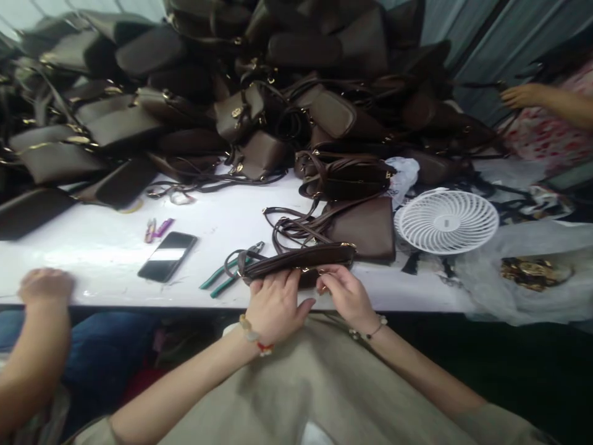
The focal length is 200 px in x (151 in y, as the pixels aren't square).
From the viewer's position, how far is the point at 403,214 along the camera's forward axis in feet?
1.290

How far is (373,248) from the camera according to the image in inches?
16.86

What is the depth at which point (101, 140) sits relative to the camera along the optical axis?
55.2cm

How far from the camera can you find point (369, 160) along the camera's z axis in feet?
1.414

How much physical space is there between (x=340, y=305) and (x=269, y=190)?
0.468 m

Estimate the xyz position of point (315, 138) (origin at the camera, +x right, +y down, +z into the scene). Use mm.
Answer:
(53, -310, 545)

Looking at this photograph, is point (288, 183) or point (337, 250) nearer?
point (337, 250)

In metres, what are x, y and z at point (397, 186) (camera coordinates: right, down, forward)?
(0.277, -0.131, 0.548)

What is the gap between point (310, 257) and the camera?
0.336 metres

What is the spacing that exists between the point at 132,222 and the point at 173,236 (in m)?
0.157

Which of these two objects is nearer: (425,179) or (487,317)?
(487,317)

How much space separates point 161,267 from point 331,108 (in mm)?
673

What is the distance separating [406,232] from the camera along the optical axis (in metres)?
0.397

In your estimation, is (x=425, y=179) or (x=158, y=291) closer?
(x=158, y=291)

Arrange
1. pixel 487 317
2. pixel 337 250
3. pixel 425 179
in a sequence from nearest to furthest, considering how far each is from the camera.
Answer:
pixel 337 250, pixel 487 317, pixel 425 179

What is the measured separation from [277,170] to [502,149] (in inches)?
30.07

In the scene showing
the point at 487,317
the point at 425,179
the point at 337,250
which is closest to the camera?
the point at 337,250

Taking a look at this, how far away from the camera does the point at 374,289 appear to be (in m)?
0.442

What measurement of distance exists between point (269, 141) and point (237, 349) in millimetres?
611

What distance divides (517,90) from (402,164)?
17.11 inches

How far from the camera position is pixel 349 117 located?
0.453m

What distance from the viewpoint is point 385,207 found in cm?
47.3

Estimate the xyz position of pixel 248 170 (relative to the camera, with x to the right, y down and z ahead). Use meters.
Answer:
(-0.157, -0.225, 0.631)
